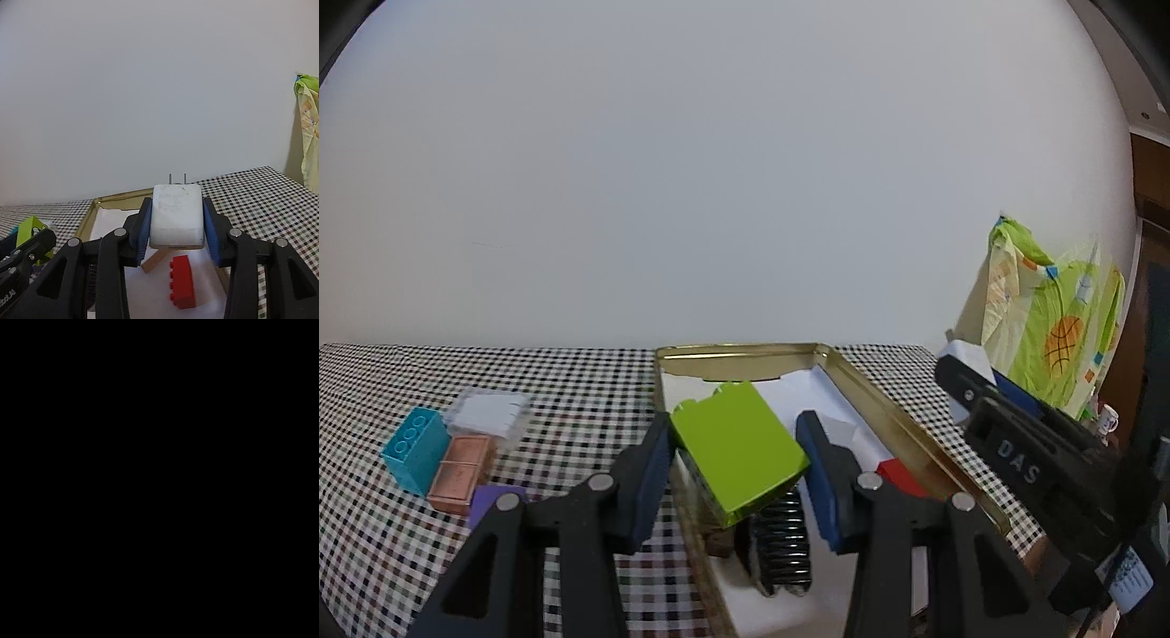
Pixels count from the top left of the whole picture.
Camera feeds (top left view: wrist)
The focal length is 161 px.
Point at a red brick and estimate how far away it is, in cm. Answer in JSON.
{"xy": [182, 283], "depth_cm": 13.1}
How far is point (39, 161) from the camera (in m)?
0.361
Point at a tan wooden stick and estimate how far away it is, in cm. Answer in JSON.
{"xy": [154, 260], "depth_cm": 18.8}
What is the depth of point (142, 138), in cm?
38.4
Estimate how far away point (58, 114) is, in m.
0.331
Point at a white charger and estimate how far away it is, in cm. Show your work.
Location: (177, 216)
Edges: (151, 216), (203, 216)
Apparent span = 203 - 151 = 52 px
Physical span: about 3.5 cm
Depth = focal length * physical span / apparent span = 161 * 3.5 / 52 = 10.8 cm
